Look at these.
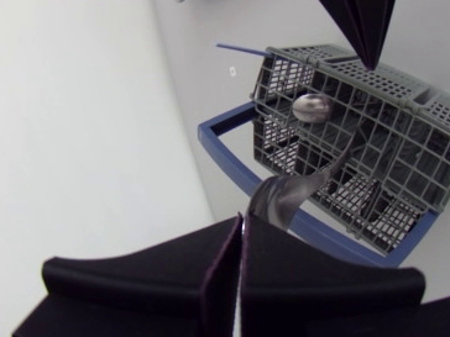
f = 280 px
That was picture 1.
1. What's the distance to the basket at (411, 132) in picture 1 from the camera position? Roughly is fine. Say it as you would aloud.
eighteen centimetres
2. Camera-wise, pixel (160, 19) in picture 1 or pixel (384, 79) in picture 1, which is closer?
pixel (384, 79) in picture 1
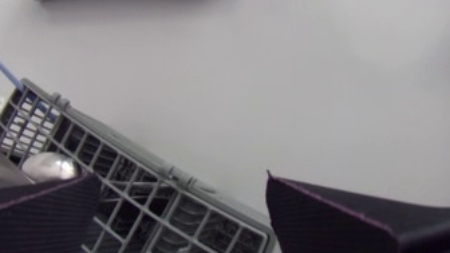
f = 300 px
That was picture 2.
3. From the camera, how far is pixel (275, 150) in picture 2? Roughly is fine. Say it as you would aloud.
twenty-six centimetres
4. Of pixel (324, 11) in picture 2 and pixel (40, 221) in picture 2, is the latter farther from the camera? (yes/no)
no
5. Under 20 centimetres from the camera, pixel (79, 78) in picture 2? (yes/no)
no
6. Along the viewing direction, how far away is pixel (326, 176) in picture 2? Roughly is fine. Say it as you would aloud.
twenty-five centimetres
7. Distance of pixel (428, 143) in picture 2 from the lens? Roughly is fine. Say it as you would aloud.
twenty-three centimetres
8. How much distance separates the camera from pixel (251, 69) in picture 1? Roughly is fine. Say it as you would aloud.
forty-seven centimetres
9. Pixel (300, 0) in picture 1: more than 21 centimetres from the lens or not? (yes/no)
yes
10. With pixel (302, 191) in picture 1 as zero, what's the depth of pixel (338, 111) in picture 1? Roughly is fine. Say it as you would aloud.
nine centimetres
